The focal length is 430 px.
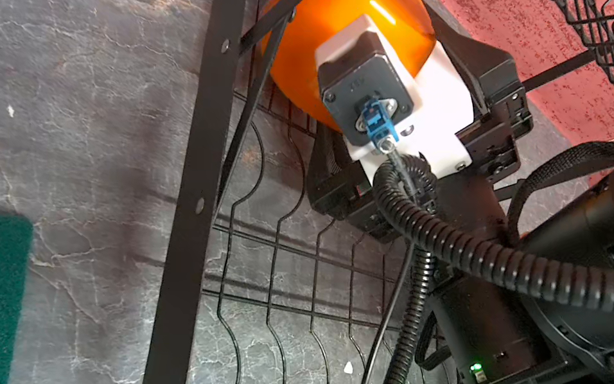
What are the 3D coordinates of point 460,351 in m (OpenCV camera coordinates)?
(0.074, 0.072, 0.202)

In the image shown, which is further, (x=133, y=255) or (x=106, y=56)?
(x=106, y=56)

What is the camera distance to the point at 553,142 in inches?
29.86

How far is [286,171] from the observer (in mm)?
340

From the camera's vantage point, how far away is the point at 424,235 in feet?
0.495

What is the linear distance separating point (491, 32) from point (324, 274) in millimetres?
516

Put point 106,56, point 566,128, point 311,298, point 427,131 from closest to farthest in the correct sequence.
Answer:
point 427,131 → point 106,56 → point 311,298 → point 566,128

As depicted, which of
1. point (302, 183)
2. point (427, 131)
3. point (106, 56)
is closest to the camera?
point (427, 131)

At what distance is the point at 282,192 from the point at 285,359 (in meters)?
0.114

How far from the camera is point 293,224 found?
330 millimetres

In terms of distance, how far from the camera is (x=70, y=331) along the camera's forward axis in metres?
0.222

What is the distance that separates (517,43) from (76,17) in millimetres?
631

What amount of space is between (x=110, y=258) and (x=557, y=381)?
231 mm

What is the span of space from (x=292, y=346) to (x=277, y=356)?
1.4 centimetres

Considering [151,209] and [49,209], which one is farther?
[151,209]

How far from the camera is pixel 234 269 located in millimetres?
289

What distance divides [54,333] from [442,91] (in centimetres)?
22.8

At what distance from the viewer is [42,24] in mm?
258

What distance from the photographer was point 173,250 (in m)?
0.229

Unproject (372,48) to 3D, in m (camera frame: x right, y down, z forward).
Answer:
(0.027, -0.055, 0.182)

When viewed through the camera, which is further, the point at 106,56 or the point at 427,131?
the point at 106,56

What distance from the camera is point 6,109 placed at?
0.235 meters

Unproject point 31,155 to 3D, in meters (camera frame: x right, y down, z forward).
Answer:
(-0.143, -0.017, 0.235)
